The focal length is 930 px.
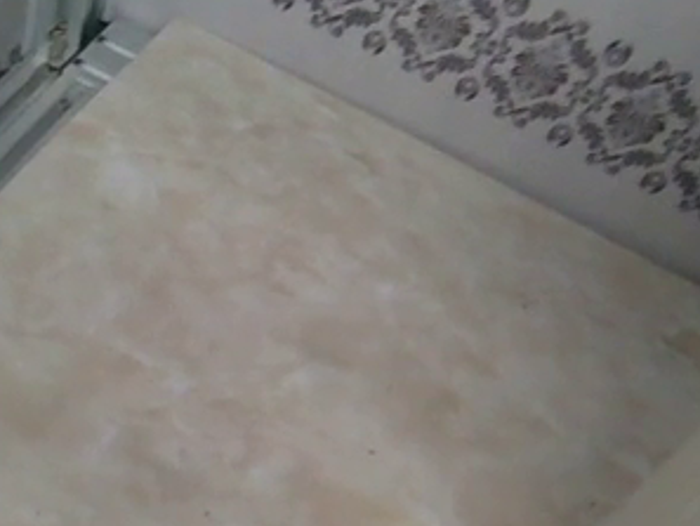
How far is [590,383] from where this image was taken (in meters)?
0.50

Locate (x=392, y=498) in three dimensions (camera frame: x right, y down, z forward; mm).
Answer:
(19, 104, 409)

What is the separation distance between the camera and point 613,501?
45.4 cm

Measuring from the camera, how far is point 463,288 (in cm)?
51.8

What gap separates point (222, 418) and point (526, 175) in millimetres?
275

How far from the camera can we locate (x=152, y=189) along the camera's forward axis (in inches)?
19.05

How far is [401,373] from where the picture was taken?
1.508ft

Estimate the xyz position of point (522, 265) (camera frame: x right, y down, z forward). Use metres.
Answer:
(0.095, 0.003, 0.549)

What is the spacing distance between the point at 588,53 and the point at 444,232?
12.0cm

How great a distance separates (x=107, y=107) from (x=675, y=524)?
1.171ft

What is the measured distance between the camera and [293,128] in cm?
56.0

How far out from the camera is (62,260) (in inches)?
16.98

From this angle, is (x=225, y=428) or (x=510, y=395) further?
(x=510, y=395)

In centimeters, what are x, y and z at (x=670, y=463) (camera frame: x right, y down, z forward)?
(11.7, 7.5, 35.5)

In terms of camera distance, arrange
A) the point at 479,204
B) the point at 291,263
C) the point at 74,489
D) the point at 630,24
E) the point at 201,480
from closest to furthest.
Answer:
the point at 74,489 < the point at 201,480 < the point at 291,263 < the point at 630,24 < the point at 479,204

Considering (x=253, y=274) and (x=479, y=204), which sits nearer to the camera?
(x=253, y=274)

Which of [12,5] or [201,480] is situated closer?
[201,480]

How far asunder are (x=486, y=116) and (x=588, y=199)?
0.08 metres

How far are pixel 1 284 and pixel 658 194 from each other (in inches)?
14.87

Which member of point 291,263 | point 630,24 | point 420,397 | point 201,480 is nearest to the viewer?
point 201,480

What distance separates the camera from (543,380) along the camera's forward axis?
19.39 inches

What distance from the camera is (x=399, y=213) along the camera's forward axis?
0.54m

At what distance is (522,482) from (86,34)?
38.3cm
